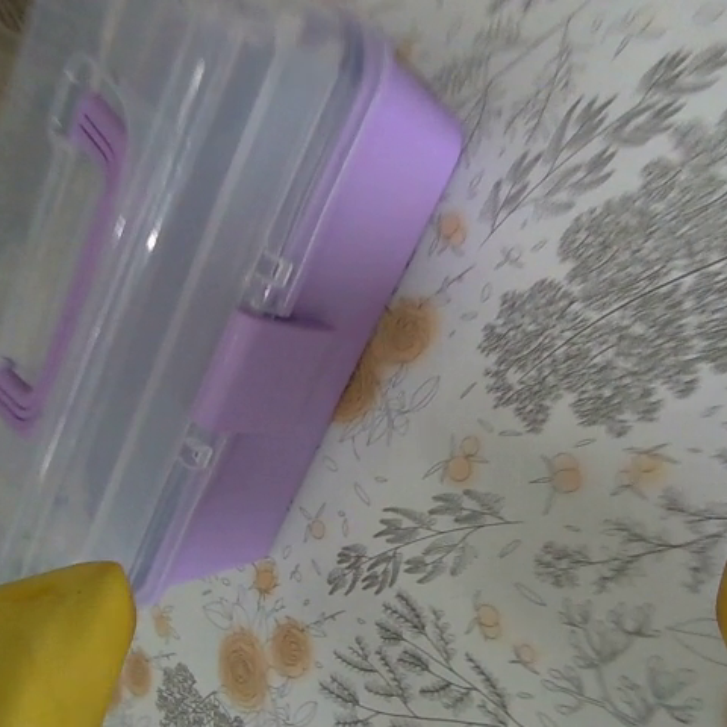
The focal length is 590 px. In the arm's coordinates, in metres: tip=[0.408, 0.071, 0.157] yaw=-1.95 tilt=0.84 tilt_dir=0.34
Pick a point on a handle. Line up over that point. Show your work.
Handle: pixel (97, 132)
Going straight down, the gripper lands at: (661, 512)
Error right in the image ≈ -0.148 m
Error up in the image ≈ 0.137 m
Image right, in the arm's axes = (cos(yaw), sin(yaw)) = (cos(-1.95), sin(-1.95)) = (-0.370, -0.929)
Image up, in the arm's axes = (-sin(yaw), cos(yaw)) = (0.929, -0.370)
Move = error right · image right + error up · image up = -0.148 · (-0.370, -0.929) + 0.137 · (0.929, -0.370) = (0.182, 0.087) m
Goal = tip + move = (0.408, 0.071) + (0.182, 0.087) = (0.590, 0.158) m
Length of the move = √(0.182² + 0.087²) = 0.202 m
Lined up before the move (within 0.02 m)? 0.202 ≥ 0.02, so no
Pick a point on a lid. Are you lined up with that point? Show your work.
Lid: pixel (170, 127)
Going straight down, the gripper lands at: (661, 512)
Error right in the image ≈ -0.113 m
Error up in the image ≈ 0.128 m
Image right, in the arm's axes = (cos(yaw), sin(yaw)) = (cos(-1.95), sin(-1.95)) = (-0.370, -0.929)
Image up, in the arm's axes = (-sin(yaw), cos(yaw)) = (0.929, -0.370)
Move = error right · image right + error up · image up = -0.113 · (-0.370, -0.929) + 0.128 · (0.929, -0.370) = (0.161, 0.058) m
Goal = tip + move = (0.408, 0.071) + (0.161, 0.058) = (0.569, 0.129) m
Length of the move = √(0.161² + 0.058²) = 0.171 m
Lined up (within 0.02 m)? 0.171 ≥ 0.02, so no
